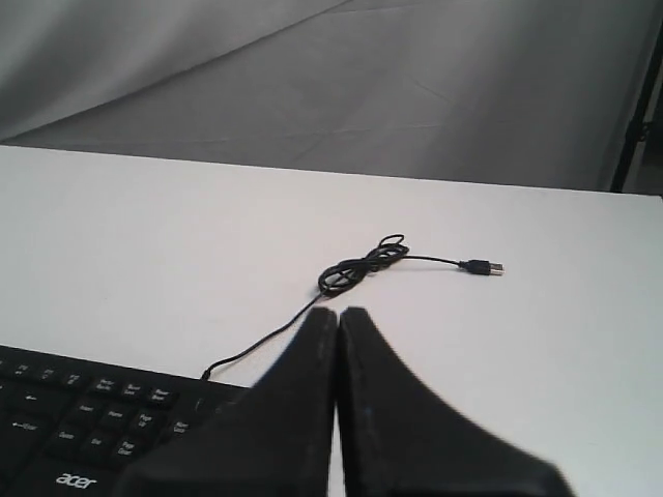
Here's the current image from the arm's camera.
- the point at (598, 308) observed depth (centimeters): 40.3
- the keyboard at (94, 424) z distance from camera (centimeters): 27.3
